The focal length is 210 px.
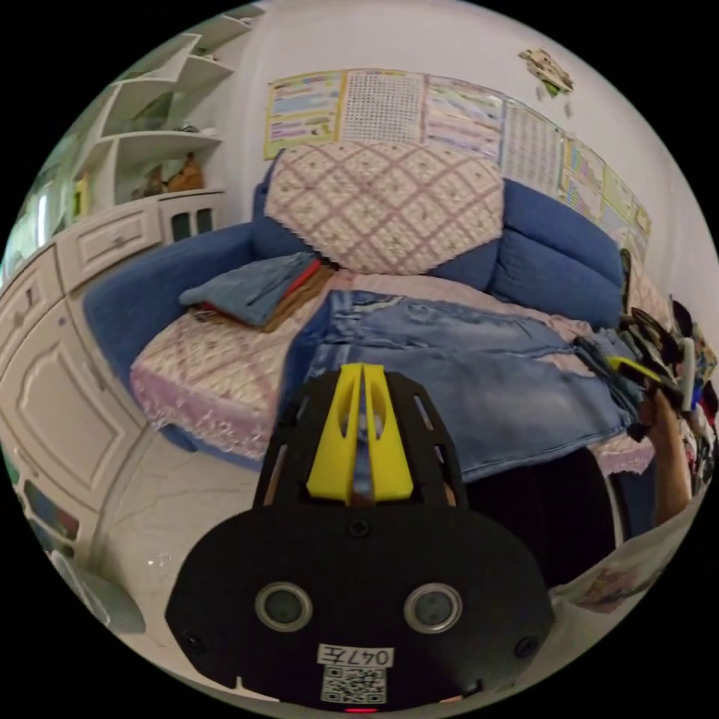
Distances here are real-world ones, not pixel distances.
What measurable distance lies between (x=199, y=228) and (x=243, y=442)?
56.92 inches

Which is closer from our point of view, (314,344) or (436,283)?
(314,344)

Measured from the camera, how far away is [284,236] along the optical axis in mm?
859

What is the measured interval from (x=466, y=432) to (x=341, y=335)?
358mm

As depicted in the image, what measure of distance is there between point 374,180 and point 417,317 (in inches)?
27.86

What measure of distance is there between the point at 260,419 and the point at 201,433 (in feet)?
0.87

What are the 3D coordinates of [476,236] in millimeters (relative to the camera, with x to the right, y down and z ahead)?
(518, -599, 786)

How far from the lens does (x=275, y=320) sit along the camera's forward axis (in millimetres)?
598

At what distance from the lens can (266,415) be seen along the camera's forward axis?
0.38 meters

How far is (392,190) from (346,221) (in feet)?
0.83

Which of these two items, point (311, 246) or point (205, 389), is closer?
point (205, 389)

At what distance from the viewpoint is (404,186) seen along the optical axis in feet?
2.40

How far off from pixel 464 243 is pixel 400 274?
0.34 m

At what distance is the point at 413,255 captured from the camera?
0.85m

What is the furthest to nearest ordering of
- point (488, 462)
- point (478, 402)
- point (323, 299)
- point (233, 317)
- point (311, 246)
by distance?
point (311, 246) > point (323, 299) > point (233, 317) > point (478, 402) > point (488, 462)

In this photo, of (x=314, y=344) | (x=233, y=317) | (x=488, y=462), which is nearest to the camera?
(x=488, y=462)

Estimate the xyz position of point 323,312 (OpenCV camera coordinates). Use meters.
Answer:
(-0.122, -0.162, 0.618)

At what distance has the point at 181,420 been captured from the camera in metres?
0.46

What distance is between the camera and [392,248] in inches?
33.45

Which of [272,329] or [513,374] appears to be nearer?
[513,374]

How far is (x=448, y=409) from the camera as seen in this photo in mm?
368

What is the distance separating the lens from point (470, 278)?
35.90 inches

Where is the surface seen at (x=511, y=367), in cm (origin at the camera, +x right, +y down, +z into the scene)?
(37.2, 0.2, 46.1)
